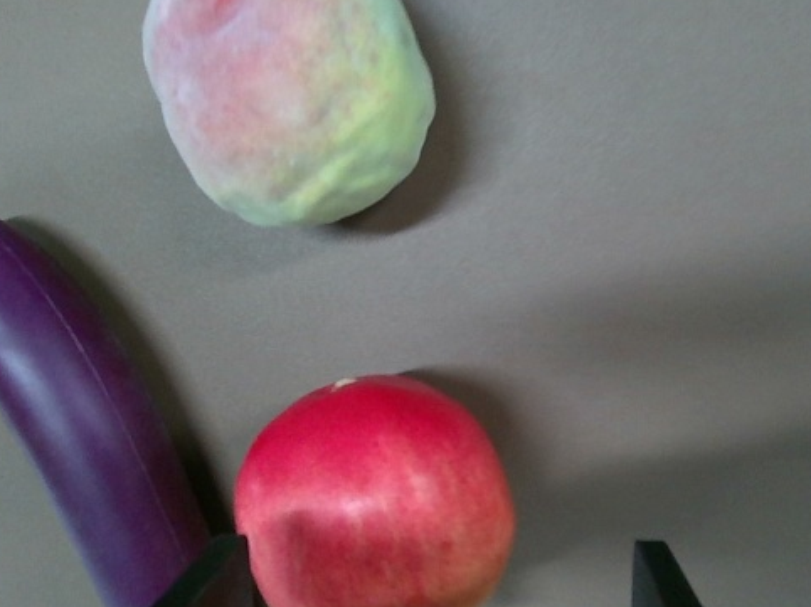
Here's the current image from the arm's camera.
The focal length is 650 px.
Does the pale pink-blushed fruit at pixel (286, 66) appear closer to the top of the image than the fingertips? Yes.
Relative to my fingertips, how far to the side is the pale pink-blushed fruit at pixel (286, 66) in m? About 0.036 m to the left, I think.
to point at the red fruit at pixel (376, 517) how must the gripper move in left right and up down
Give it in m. Move the gripper 0.016 m to the left and 0.013 m up.
